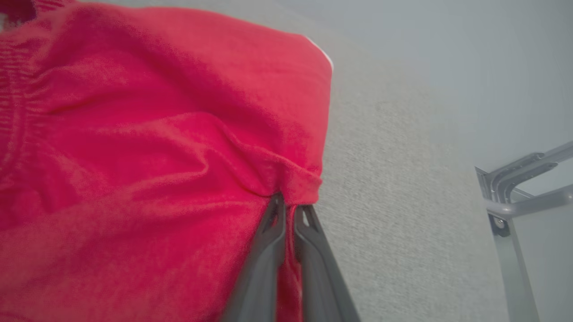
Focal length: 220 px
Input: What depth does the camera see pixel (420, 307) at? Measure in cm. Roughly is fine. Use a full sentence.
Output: From where the picture was taken, pixel (420, 307) is about 14 centimetres away.
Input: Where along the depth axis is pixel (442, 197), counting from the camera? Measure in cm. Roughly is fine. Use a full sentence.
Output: Relative to the camera, pixel (442, 197) sits at a depth of 20 centimetres.
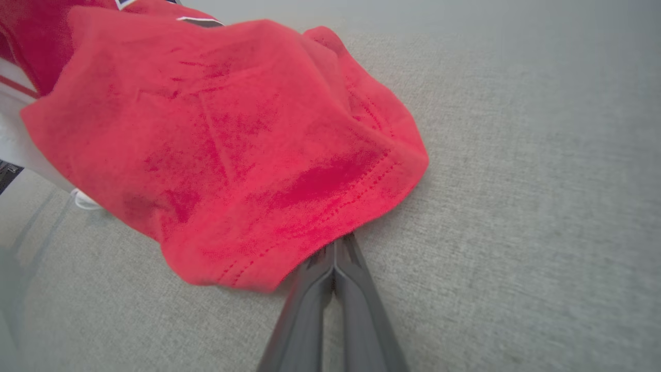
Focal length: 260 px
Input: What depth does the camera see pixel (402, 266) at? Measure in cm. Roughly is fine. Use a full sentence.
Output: From where the picture was taken, pixel (402, 266) is about 10 centimetres away.
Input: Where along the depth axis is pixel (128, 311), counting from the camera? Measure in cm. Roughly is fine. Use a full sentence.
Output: Relative to the camera, pixel (128, 311) sits at a depth of 14 centimetres.
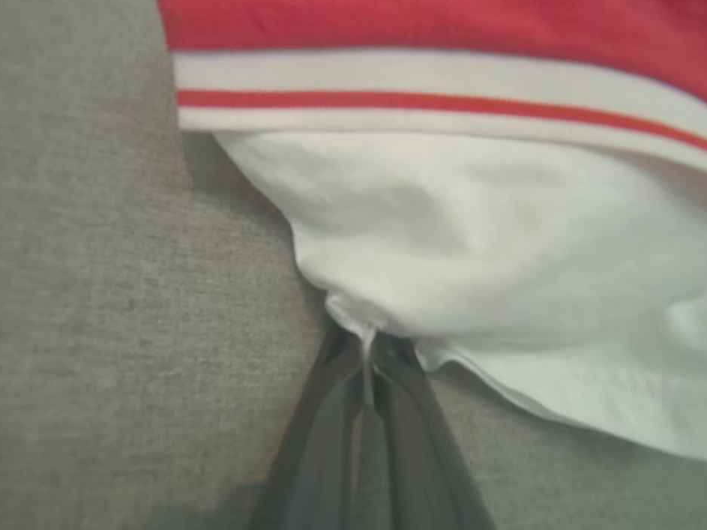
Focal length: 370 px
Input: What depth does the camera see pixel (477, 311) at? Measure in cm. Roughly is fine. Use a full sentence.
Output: From where the picture was taken, pixel (477, 311) is about 8 centimetres away.
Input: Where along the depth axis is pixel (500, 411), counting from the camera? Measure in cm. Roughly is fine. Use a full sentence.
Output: Relative to the camera, pixel (500, 411) sits at a depth of 9 centimetres.
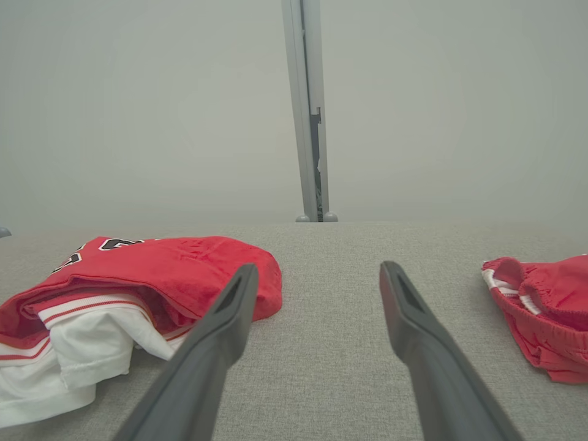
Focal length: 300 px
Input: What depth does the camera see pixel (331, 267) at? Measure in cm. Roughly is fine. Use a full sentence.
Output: From where the picture was taken, pixel (331, 267) is about 37 centimetres away.
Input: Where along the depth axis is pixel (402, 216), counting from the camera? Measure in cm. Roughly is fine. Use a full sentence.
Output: Relative to the camera, pixel (402, 216) sits at a depth of 79 centimetres.
